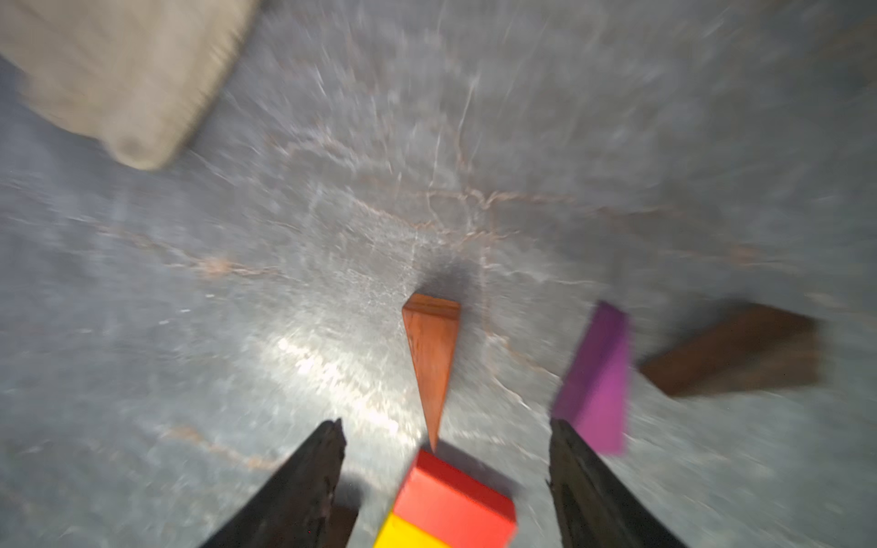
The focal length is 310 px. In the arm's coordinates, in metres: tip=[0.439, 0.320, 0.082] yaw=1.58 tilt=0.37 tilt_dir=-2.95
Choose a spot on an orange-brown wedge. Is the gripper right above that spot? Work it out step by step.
Orange-brown wedge: at (431, 355)
Where the gripper would land: (446, 382)
Gap right in the image ≈ -0.007 m
Gap up in the image ≈ 0.012 m
Image right, in the arm's axes = (cos(yaw), sin(yaw)) = (cos(1.58), sin(1.58)) = (-0.009, 1.000)
Image up, in the arm's axes = (-sin(yaw), cos(yaw)) = (-1.000, -0.009)
Move = gap right × image right + gap up × image up = -0.007 × (-0.009, 1.000) + 0.012 × (-1.000, -0.009) = (-0.012, -0.007) m
Target = tip + move = (0.439, 0.320) + (-0.012, -0.007) = (0.427, 0.313) m
Length of the move = √((-0.012)² + (-0.007)²) = 0.014 m
Lined up (within 0.02 m)? 0.014 < 0.02, so yes
